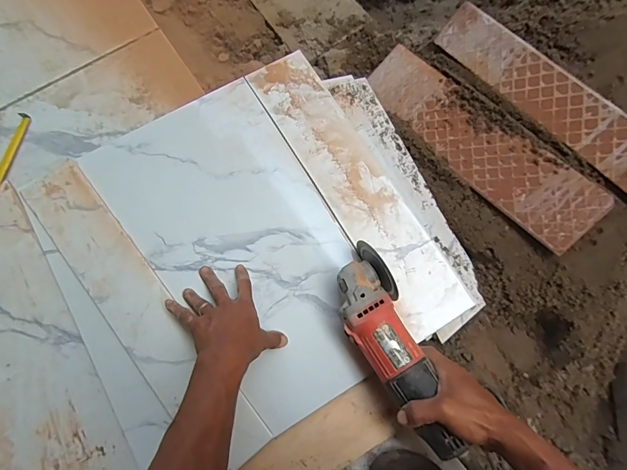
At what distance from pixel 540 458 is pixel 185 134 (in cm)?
61.2

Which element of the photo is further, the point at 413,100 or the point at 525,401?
the point at 413,100

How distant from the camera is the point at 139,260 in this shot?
1.777 ft

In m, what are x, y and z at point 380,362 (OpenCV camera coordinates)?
(0.080, 0.154, 0.455)

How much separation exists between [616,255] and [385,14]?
0.800 metres

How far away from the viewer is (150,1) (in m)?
0.784

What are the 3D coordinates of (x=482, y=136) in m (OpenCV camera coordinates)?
(0.317, -0.185, 0.716)

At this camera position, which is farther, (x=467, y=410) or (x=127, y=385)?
(x=127, y=385)

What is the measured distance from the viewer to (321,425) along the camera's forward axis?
506 millimetres

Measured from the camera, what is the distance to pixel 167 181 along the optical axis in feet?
1.903

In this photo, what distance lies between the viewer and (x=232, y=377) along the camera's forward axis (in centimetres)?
37.5

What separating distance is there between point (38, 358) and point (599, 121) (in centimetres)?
94.7

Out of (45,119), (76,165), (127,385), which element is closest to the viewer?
(127,385)

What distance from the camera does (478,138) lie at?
28.32 inches

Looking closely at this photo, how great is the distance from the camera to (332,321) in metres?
0.534

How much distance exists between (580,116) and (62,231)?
849 millimetres

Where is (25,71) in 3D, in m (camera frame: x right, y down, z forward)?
(-0.513, -0.292, 0.661)

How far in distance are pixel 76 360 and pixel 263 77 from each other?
1.705ft

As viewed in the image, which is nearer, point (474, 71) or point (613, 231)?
point (613, 231)

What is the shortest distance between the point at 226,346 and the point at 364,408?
0.227 metres

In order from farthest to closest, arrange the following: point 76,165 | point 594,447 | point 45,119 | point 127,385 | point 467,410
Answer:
1. point 594,447
2. point 45,119
3. point 76,165
4. point 127,385
5. point 467,410

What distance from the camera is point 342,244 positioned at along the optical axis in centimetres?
55.7

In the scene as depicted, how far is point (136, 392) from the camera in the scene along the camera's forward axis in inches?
19.68
